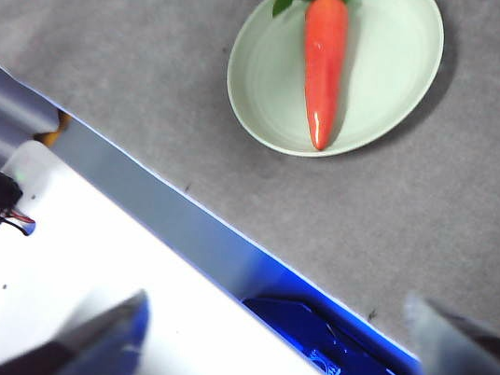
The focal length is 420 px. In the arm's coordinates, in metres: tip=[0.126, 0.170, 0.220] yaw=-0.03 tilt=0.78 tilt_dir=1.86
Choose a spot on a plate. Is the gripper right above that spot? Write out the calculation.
Plate: at (395, 48)
Spot straight below the gripper: (360, 350)
Gap right in the image: about 0.048 m
Gap up in the image: about 0.262 m
Image right, in the arm's axes = (cos(yaw), sin(yaw)) = (cos(-0.03), sin(-0.03)) = (1.000, -0.030)
Image up, in the arm's axes = (-sin(yaw), cos(yaw)) = (0.030, 1.000)
Move = gap right * image right + gap up * image up = 0.048 * (1.000, -0.030) + 0.262 * (0.030, 1.000) = (0.056, 0.261) m
New position = tip + move = (0.126, 0.170) + (0.056, 0.261) = (0.182, 0.431) m
Distance to move = sqrt(0.056^2 + 0.261^2) = 0.267 m
Lined up (within 0.02 m)? 0.267 >= 0.02, so no
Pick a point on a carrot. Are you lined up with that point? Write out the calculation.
Carrot: at (326, 20)
Spot straight below the gripper: (360, 350)
Gap right in the image: about -0.008 m
Gap up in the image: about 0.279 m
Image right, in the arm's axes = (cos(yaw), sin(yaw)) = (cos(-0.03), sin(-0.03)) = (1.000, -0.030)
Image up, in the arm's axes = (-sin(yaw), cos(yaw)) = (0.030, 1.000)
Move = gap right * image right + gap up * image up = -0.008 * (1.000, -0.030) + 0.279 * (0.030, 1.000) = (0.000, 0.279) m
New position = tip + move = (0.126, 0.170) + (0.000, 0.279) = (0.126, 0.449) m
Distance to move = sqrt(0.000^2 + 0.279^2) = 0.279 m
Lined up (within 0.02 m)? 0.279 >= 0.02, so no
